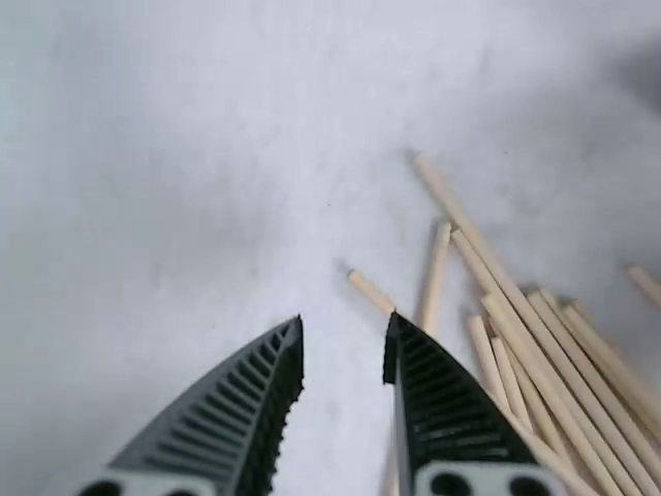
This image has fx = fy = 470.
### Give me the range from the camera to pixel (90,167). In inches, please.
7.0

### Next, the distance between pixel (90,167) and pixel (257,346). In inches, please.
4.3

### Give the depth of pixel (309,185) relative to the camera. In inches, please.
6.9

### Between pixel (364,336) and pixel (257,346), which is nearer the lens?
pixel (257,346)

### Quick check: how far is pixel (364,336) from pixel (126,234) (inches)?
3.9

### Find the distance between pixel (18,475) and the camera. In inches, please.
7.1

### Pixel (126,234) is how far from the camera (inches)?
7.0

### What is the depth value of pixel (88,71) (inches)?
7.0

